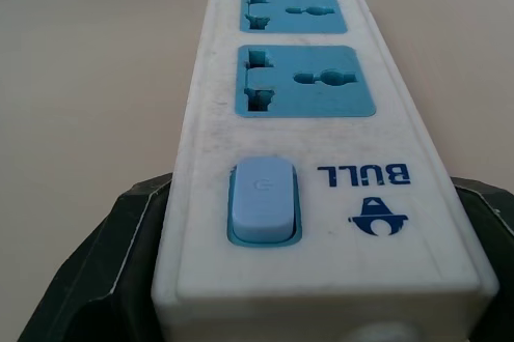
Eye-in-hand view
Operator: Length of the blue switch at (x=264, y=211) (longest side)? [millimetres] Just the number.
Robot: 16
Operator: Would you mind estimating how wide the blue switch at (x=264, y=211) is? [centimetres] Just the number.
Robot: 1.1
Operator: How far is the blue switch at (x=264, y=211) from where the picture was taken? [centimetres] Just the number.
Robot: 6.7
